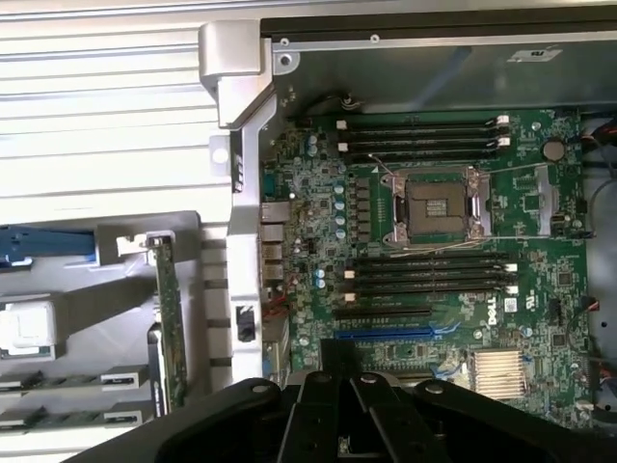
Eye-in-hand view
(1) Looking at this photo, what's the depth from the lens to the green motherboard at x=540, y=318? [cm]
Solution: around 35.6 centimeters
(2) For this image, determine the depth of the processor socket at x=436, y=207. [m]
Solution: around 0.356 meters
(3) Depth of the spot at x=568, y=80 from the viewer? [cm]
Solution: around 29.3 centimeters
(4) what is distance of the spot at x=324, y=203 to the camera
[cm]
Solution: around 35.8 centimeters
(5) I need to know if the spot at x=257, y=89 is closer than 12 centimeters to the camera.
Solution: no
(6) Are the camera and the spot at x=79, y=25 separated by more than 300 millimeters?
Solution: yes
